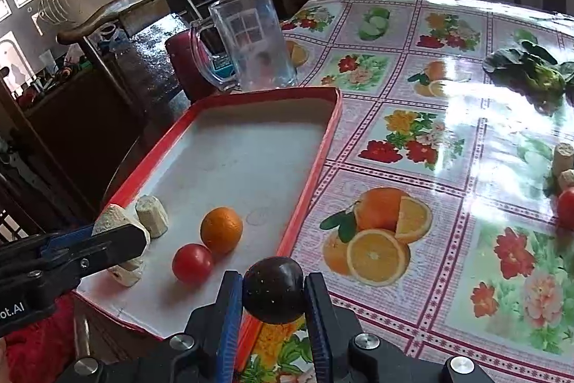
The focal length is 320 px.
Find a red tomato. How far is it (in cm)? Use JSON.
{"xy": [192, 262], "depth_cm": 22.8}
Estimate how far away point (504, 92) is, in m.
0.29
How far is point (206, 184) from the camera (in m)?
0.33
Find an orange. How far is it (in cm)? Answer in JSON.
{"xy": [221, 229], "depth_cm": 24.1}
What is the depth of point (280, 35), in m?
0.38
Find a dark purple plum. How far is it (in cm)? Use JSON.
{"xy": [274, 291], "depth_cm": 11.3}
